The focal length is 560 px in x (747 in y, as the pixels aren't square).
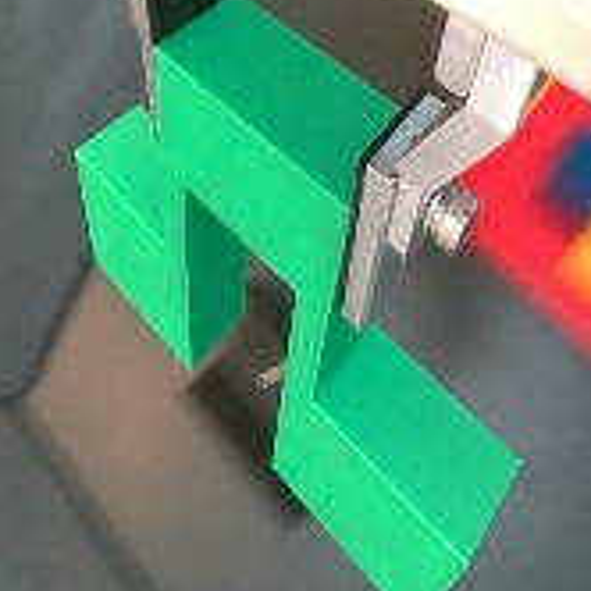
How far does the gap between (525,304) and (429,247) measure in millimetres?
71

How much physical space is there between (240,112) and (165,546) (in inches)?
16.51

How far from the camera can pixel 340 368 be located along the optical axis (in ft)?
0.54

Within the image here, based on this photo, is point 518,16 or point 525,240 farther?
point 525,240

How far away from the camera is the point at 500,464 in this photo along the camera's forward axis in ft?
0.51

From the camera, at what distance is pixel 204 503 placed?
0.47 meters

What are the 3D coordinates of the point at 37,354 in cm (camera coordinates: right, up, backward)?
(-24.9, -4.2, -51.2)

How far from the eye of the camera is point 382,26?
0.43 meters

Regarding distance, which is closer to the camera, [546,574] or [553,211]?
[553,211]

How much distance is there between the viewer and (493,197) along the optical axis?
0.36m

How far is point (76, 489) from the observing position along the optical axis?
50.5 cm

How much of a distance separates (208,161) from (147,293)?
7.1 cm

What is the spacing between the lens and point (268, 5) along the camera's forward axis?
45.8cm

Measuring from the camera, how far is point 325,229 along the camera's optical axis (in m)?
0.12

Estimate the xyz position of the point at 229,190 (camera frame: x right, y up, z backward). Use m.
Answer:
(-0.017, 0.020, -0.143)

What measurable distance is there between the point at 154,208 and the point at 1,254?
1.172ft

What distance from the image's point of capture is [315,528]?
442mm

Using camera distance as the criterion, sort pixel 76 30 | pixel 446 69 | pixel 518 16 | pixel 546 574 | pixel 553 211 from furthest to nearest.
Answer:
pixel 76 30 → pixel 546 574 → pixel 553 211 → pixel 446 69 → pixel 518 16

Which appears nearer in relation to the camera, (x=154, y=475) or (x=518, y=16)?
(x=518, y=16)

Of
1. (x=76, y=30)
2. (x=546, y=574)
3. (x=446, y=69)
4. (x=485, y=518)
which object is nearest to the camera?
(x=446, y=69)

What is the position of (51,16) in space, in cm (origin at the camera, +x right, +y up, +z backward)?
(-19.4, 16.8, -42.7)

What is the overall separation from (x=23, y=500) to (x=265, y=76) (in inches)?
18.24

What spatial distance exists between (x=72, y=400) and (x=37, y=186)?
0.16 metres
